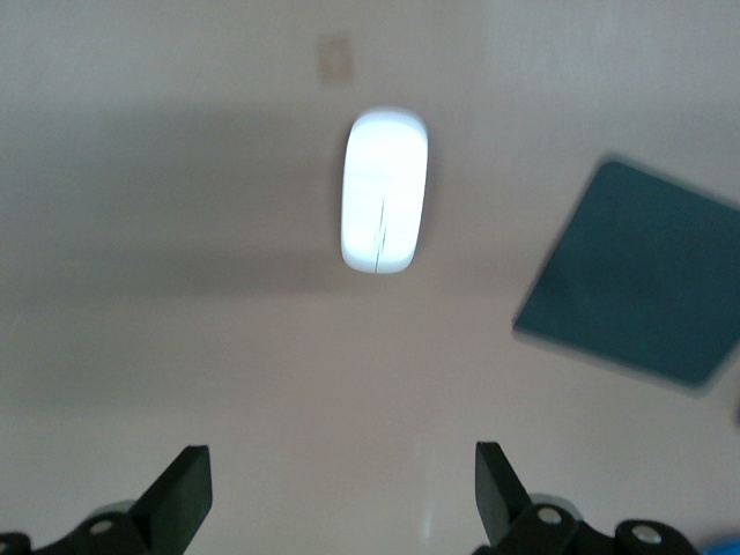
Question: Measured side to side, is the mouse larger than 0.03 m? (Y/N)
Answer: Y.

Question: What is the depth value of the mouse (m)?
Answer: Its depth is about 0.320 m.

Question: Give the true size of the mouse along its longest axis. Report lengths in m.
Answer: About 0.125 m.

